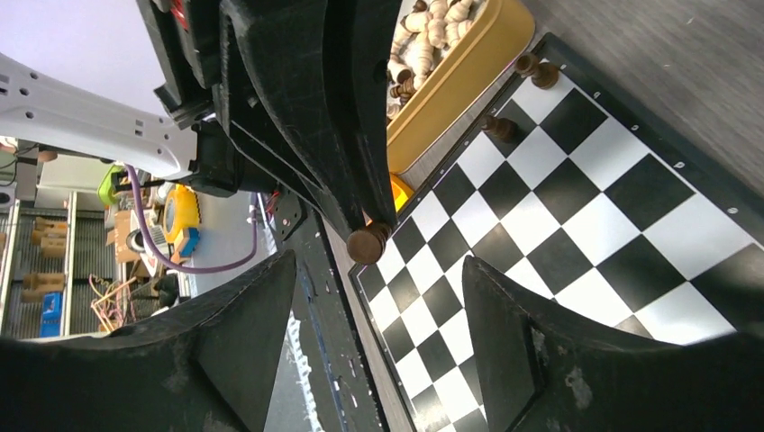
If grasping right here misses the dark brown chessman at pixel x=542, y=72, was the gripper too far to the right or left in the camera view? Answer: left
With y measured upward from the image's bottom edge, which of the dark brown chessman or the dark brown pawn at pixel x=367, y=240 comes first when sorting by y descending? Answer: the dark brown chessman
Ignoring the half of the frame that the dark brown chessman is in, which half remains to look at, right or left? Answer: left
Sorting objects by depth in ascending order, with depth measured from the camera, which comes last, the dark brown pawn or the dark brown chessman? Answer: the dark brown chessman
If you counted objects on each side of the photo's vertical midline, which side's count, right or left, would include the board at pixel x=613, y=220? Answer: right
